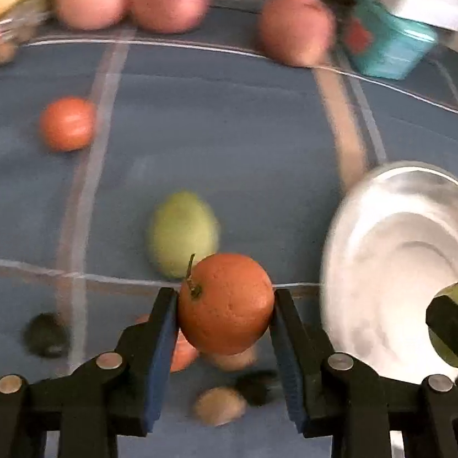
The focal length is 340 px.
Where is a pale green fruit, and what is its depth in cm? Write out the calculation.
Position in the image: (185, 229)
Opposite edges: (150, 256), (211, 210)
Size in pixels = √((211 − 150)² + (256 − 210)²) = 76 px
Actual size ≈ 4.5 cm
Distance from the camera = focal length × actual size / size in pixels = 340 × 4.5 / 76 = 20.1 cm
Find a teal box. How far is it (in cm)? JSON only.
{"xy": [384, 44], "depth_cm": 29.0}
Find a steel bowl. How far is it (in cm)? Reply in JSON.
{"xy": [408, 233], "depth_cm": 25.2}
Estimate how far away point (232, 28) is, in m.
0.32
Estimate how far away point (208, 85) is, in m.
0.27
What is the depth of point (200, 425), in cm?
16.9
